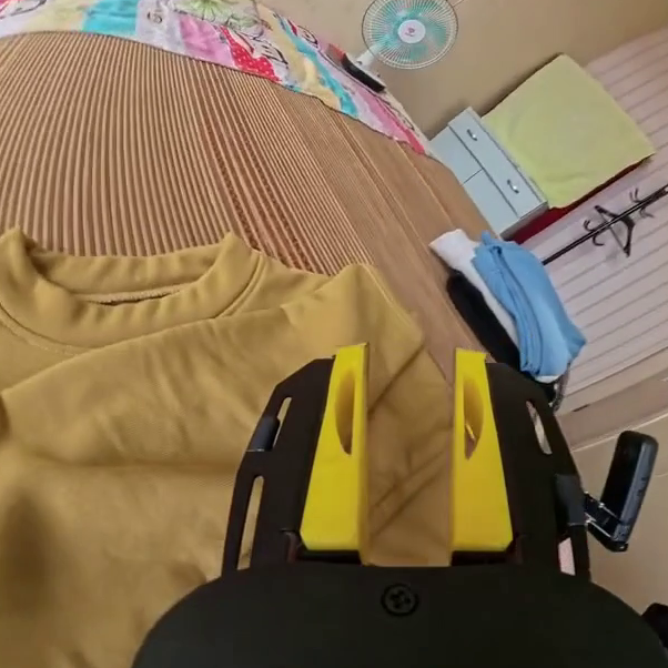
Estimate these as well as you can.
Input: How far away does the surface at x=438, y=142 sit from the point where this was shot?
a) 1.21 meters
b) 8.32 meters
c) 2.30 meters
d) 4.37 meters
Output: c
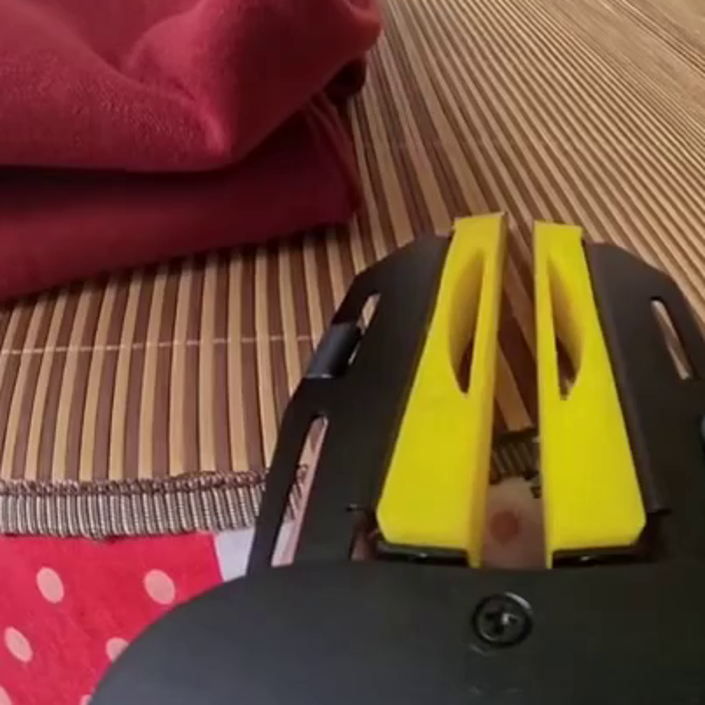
Input: How far away does the surface at x=140, y=300 sit from the point where this was shot?
a) 0.12 meters
b) 0.19 meters
Output: b
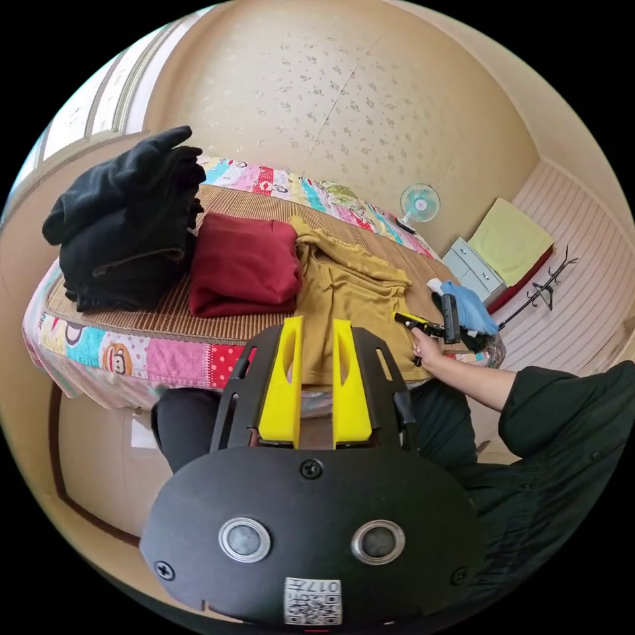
Input: How far away does the surface at x=407, y=229 sit from the point where this was shot?
a) 0.90 meters
b) 1.86 meters
c) 3.83 meters
d) 7.90 meters
Output: b
